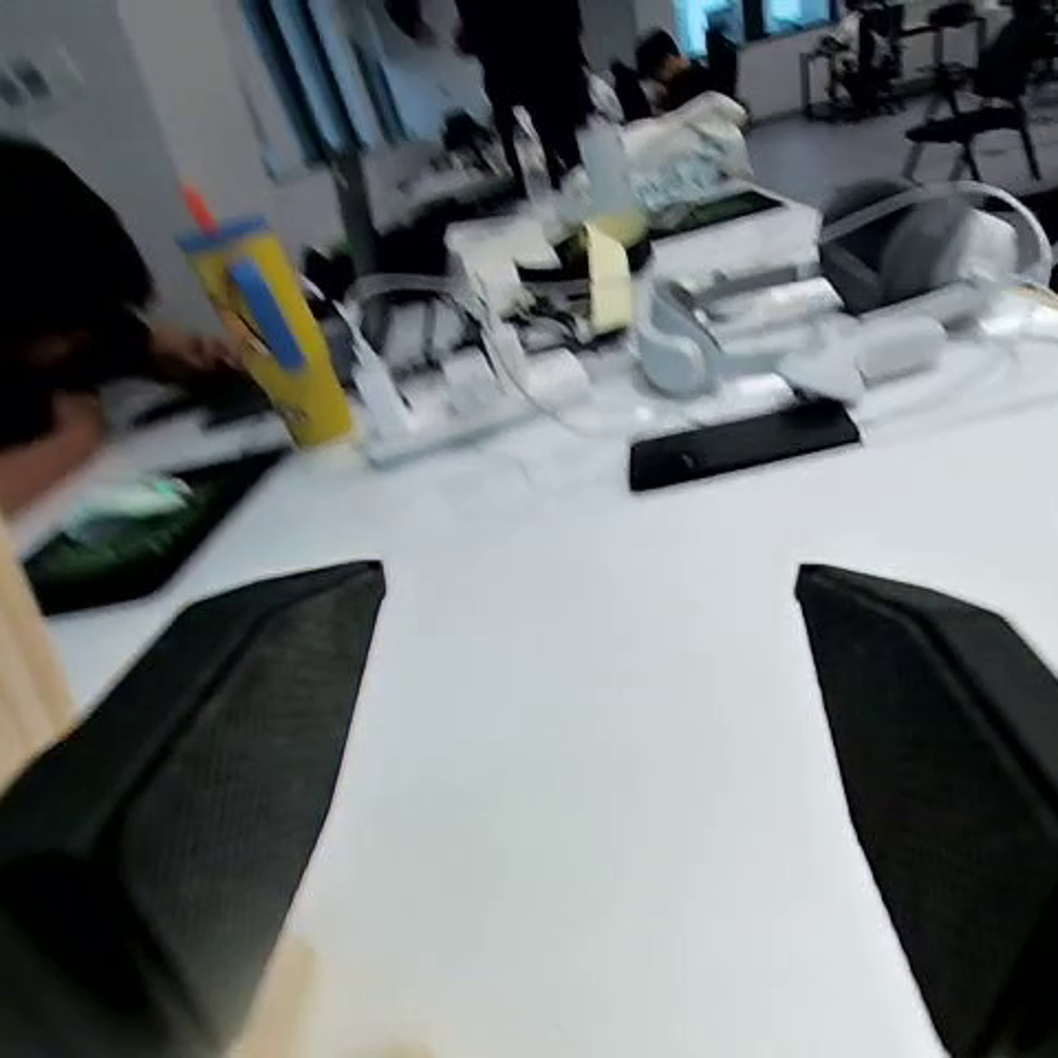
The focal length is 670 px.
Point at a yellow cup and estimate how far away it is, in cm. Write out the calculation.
Pixel: (243, 270)
Edges: (246, 347), (309, 312)
Size in the image = sqrt((309 - 246)^2 + (347 - 312)^2) = 72 px
Real size ≈ 7.2 cm
Depth = focal length * real size / size in the image = 670 * 7.2 / 72 = 67.0 cm
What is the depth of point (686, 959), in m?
0.211
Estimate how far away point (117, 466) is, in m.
0.841
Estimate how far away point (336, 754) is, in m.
0.085
